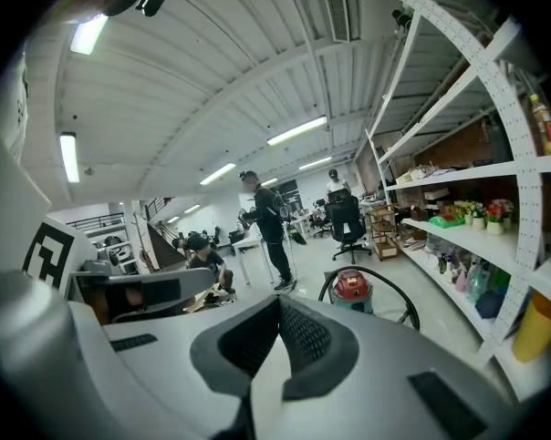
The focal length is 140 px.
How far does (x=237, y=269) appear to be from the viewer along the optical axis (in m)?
3.195

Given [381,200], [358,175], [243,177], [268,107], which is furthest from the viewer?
[358,175]

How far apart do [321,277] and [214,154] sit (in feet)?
11.169

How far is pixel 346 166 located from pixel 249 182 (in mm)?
4226

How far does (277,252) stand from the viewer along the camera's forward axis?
1.768 metres

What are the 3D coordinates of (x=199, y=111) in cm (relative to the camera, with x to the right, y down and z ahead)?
(-110.4, -158.6, 159.2)

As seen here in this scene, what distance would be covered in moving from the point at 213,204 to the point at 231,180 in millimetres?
1116

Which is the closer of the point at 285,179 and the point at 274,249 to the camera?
the point at 274,249

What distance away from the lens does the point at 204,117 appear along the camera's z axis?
1.601 meters

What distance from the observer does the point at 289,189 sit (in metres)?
4.945

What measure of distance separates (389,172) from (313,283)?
2069 millimetres

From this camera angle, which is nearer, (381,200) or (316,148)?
(381,200)

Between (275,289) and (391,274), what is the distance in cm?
151.4

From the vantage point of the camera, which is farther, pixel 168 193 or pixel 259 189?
pixel 168 193

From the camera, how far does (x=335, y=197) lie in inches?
74.61

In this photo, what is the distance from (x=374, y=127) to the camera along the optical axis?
1.415 m

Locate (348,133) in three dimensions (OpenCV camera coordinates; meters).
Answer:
(2.108, -2.585, 3.446)

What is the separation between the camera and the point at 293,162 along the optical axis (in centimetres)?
474.2

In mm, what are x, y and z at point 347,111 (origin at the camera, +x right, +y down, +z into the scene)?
(1564, -2444, 2443)

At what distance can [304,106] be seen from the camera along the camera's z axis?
7.067ft

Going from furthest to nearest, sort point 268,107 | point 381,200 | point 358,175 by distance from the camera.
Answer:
1. point 358,175
2. point 381,200
3. point 268,107

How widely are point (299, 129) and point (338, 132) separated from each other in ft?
6.033

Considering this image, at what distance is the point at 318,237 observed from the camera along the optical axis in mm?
4236
